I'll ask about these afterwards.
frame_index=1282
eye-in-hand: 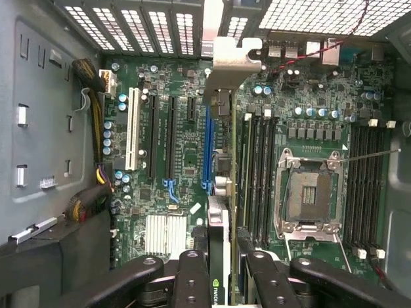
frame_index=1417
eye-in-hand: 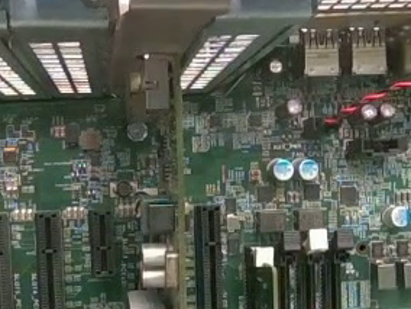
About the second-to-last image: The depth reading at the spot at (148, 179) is 27.7 centimeters.
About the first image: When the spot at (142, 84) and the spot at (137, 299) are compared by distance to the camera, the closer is the spot at (137, 299).
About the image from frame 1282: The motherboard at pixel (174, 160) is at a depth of 28.0 centimeters.
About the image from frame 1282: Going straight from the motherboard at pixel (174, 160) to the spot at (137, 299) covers 19.4 centimeters.
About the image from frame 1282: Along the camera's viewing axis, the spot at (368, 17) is 21.8 centimeters out.
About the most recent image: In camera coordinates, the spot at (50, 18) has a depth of 11.2 centimeters.
